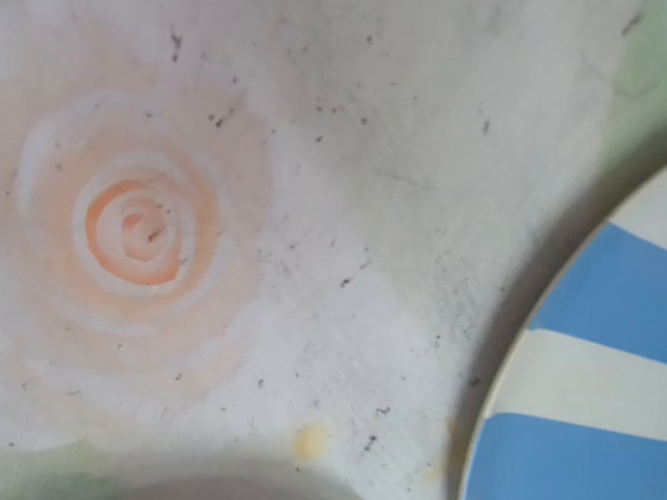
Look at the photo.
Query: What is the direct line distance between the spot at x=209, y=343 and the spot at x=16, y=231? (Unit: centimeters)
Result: 5.5 centimeters
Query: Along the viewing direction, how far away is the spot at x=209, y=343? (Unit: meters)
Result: 0.133 meters
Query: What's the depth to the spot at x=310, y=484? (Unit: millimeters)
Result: 167 millimeters
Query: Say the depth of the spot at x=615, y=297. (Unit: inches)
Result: 8.1 inches
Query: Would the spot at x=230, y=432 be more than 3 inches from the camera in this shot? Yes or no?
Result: Yes
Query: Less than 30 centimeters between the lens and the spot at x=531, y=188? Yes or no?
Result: Yes
